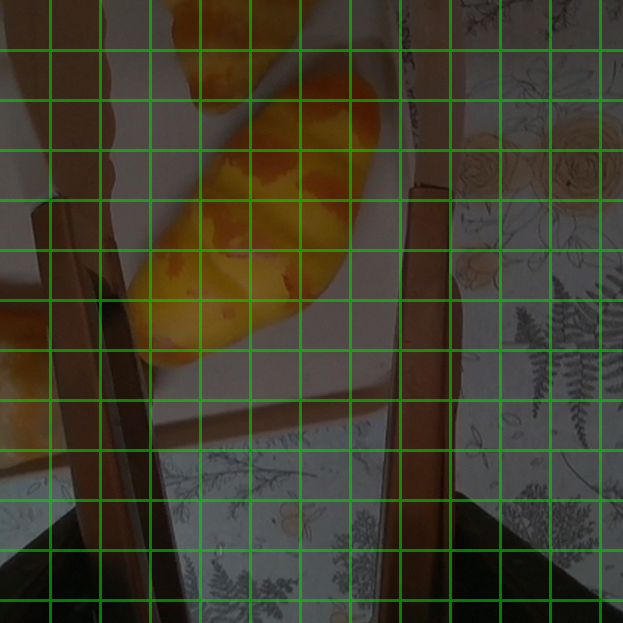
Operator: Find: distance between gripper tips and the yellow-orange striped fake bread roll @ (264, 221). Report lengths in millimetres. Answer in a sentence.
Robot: I'd put it at 119 mm.
